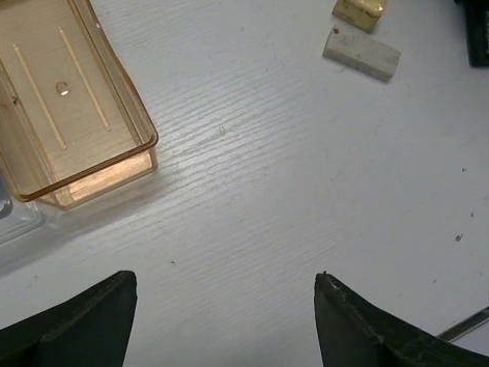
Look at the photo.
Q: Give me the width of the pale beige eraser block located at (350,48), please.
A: 2 centimetres
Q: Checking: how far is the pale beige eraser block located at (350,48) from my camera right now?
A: 29 centimetres
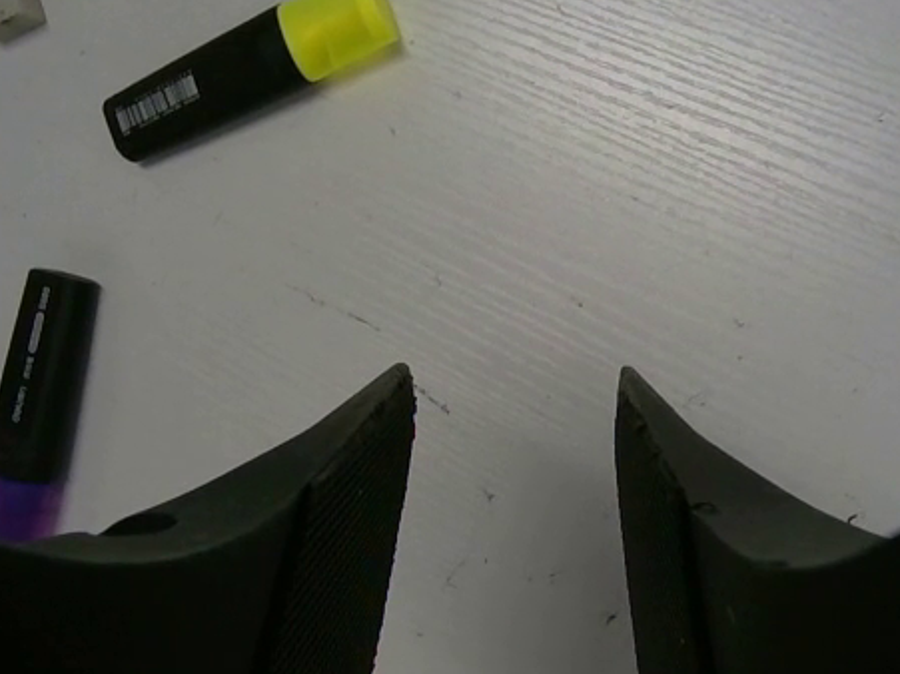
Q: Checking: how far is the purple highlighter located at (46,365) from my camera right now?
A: 27 centimetres
